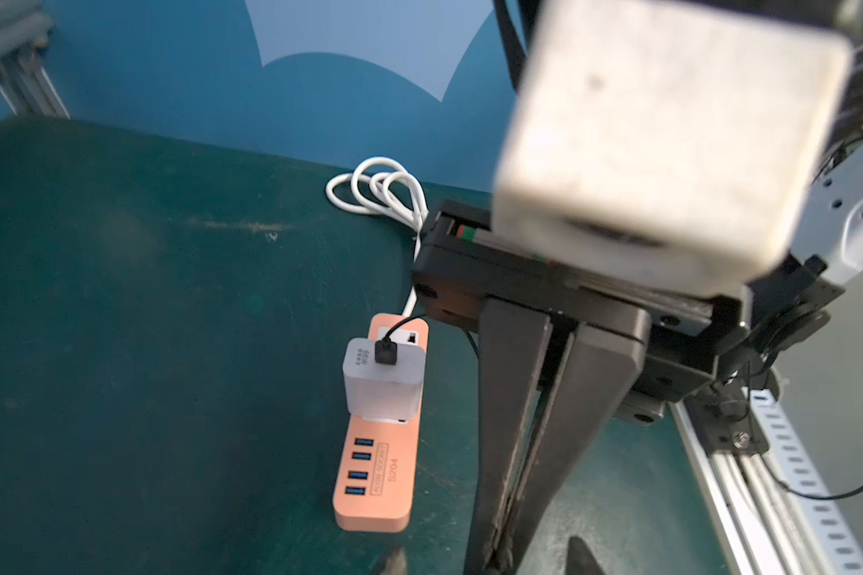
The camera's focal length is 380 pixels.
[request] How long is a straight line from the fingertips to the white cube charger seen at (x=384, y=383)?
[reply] 6.3 inches
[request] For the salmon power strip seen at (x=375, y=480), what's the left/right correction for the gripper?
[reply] left: 2.8 inches
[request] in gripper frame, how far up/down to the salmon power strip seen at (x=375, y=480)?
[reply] down: 4.2 inches
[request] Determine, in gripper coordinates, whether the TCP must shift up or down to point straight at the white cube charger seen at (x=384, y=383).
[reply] down
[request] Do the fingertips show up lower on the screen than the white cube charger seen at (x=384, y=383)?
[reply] yes
